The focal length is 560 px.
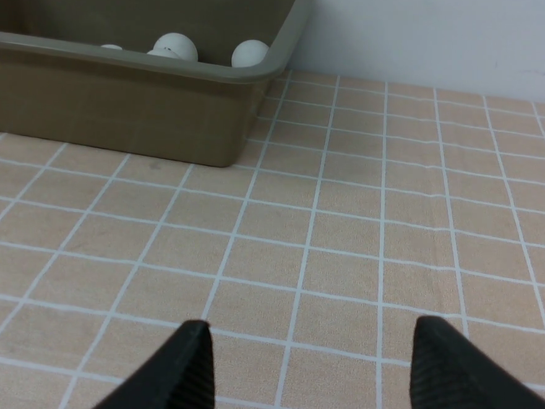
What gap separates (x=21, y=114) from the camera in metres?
0.411

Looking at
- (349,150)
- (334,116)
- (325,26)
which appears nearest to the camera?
(349,150)

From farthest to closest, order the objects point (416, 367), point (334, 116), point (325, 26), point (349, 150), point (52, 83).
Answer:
1. point (325, 26)
2. point (334, 116)
3. point (349, 150)
4. point (52, 83)
5. point (416, 367)

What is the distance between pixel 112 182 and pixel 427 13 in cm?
33.0

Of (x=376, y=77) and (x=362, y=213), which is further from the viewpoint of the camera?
(x=376, y=77)

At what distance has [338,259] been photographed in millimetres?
347

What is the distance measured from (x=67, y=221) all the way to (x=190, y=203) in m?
0.077

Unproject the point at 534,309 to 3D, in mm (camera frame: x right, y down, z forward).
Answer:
(153, 61, 323)

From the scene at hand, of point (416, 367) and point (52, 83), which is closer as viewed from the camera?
point (416, 367)

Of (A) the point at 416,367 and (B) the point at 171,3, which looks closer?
(A) the point at 416,367

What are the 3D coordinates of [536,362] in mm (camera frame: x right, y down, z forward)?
(139, 84, 291)

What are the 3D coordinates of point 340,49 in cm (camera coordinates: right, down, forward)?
(6.7, -15.3, 55.5)

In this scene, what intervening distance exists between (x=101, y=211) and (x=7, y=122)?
0.387ft

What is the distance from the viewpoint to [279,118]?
1.598ft

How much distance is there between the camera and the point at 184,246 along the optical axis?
34.8 cm

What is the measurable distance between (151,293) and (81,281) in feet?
0.131

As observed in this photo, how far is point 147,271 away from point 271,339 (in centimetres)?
8.6

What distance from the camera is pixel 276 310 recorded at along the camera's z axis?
31.0 centimetres

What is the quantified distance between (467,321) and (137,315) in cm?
18.2

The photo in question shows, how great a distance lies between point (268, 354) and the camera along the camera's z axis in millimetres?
285

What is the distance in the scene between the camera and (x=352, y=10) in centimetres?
53.3

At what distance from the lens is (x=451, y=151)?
0.464 metres

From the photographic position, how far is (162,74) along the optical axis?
35.5cm
